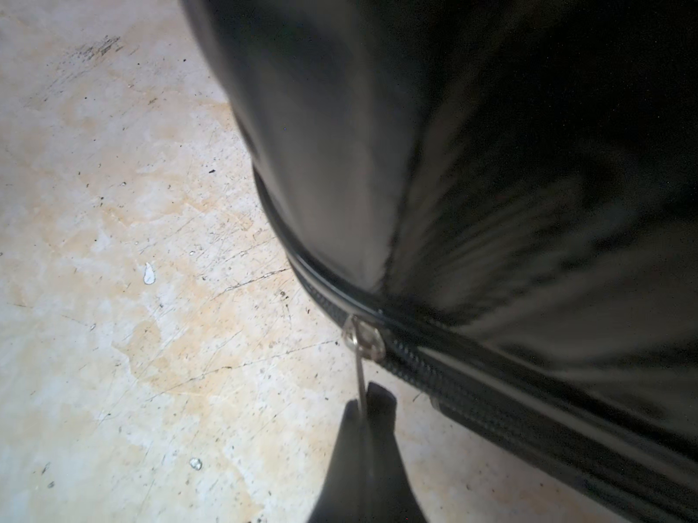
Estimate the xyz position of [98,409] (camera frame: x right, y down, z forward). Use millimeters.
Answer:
(-166, 92, 201)

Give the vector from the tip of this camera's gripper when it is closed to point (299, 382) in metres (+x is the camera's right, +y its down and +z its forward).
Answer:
(-0.036, 0.026, 0.104)

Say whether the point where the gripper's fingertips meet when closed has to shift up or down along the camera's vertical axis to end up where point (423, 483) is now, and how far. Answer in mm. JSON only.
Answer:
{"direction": "down", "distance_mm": 75}

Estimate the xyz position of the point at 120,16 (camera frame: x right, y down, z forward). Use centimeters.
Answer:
(-26.8, -26.8, 35.0)

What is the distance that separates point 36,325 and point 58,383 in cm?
4.8

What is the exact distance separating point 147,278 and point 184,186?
0.08 meters

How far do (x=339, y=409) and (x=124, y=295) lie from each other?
0.18m

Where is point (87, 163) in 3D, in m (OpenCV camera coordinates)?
(-0.237, -0.083, 0.272)

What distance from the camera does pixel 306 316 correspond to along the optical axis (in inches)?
8.43

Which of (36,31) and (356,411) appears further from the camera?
(36,31)

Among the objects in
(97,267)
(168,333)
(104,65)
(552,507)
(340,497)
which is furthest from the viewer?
(104,65)

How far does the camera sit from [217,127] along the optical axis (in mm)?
280

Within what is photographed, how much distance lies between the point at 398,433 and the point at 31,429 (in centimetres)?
23.9

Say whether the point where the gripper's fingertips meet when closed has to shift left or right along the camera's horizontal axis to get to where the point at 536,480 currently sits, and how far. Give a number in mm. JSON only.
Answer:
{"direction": "right", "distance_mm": 109}

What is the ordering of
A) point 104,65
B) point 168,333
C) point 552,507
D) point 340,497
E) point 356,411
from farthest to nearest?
point 104,65
point 168,333
point 552,507
point 356,411
point 340,497

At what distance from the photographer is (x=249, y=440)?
0.622 ft

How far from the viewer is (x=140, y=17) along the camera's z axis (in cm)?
35.0

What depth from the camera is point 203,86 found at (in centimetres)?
30.1

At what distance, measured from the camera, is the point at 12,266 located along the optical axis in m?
0.24

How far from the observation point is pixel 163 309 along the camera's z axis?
0.22m

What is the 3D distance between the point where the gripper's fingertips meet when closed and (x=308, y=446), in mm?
112

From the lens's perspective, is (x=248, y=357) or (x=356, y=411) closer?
(x=356, y=411)

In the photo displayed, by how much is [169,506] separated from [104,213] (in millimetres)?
213

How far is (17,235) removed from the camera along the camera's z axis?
0.819 feet

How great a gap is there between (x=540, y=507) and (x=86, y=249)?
36.0cm

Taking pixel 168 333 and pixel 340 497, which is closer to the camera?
pixel 340 497

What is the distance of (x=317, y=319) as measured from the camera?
0.697 feet
